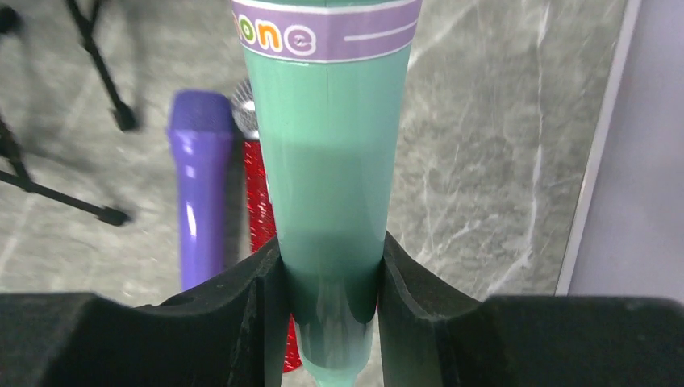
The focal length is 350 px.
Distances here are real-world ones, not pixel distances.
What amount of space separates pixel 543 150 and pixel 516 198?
0.04m

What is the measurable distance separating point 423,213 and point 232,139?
0.539 ft

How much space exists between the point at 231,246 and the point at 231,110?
116 mm

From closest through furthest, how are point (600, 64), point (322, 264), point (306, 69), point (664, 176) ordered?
point (306, 69) < point (322, 264) < point (664, 176) < point (600, 64)

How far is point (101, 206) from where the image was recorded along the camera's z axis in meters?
0.30

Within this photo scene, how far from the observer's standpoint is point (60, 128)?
0.976ft

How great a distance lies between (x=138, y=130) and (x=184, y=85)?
0.06 m

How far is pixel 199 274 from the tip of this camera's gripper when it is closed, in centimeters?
17.4

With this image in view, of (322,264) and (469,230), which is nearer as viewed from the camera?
(322,264)

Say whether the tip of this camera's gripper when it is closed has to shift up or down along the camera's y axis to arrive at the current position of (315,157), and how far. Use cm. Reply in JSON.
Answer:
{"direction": "up", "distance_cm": 2.6}

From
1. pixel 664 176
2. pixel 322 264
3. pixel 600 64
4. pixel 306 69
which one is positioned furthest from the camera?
pixel 600 64

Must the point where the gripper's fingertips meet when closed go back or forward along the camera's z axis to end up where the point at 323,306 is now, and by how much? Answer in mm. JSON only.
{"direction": "back", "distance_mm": 38}

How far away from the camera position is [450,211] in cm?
29.4

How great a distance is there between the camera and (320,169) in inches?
3.09

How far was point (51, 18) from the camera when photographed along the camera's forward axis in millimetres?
287

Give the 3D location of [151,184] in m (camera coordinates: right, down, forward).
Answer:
(-0.170, -0.007, 0.300)

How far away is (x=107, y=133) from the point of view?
296 millimetres

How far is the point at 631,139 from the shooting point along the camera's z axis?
0.28 meters

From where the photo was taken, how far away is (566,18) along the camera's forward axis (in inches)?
10.74

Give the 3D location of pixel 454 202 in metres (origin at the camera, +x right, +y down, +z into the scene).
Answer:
(0.089, 0.009, 0.293)

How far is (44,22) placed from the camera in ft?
0.94

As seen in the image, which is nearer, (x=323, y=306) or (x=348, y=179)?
(x=348, y=179)

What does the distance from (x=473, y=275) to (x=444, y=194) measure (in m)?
0.07

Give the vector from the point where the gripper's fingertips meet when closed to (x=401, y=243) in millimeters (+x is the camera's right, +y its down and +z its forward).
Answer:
(51, 25, 149)

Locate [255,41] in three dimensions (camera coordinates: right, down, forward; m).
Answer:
(-0.017, -0.028, 0.065)

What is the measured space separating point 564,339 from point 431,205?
268mm

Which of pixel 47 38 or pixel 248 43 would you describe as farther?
pixel 47 38
